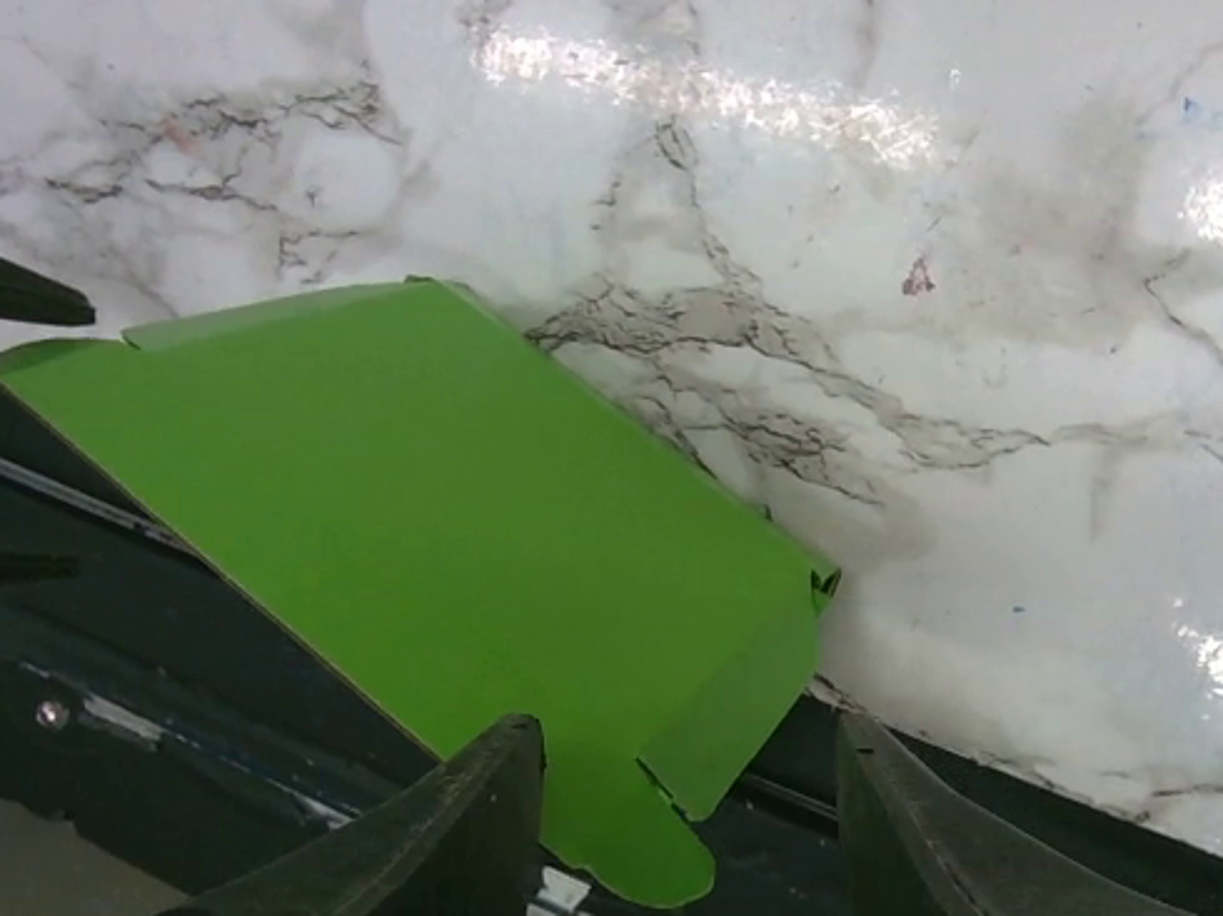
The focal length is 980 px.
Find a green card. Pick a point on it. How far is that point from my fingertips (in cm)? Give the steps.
Where the fingertips would meet: at (685, 734), depth ~ 14.9 cm
Green card: at (455, 522), depth ~ 18.5 cm
Ahead = object depth - fingertip depth = 18.5 - 14.9 = 3.6 cm
Right of the fingertips ~ -4.5 cm
Down from the fingertips ~ -3.5 cm
Distance = sqrt(ahead**2 + right**2 + down**2) = sqrt(3.6**2 + (-4.5)**2 + (-3.5)**2) = 6.7 cm
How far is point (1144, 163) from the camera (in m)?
0.208
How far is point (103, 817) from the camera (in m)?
0.360
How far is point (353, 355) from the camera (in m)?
0.206
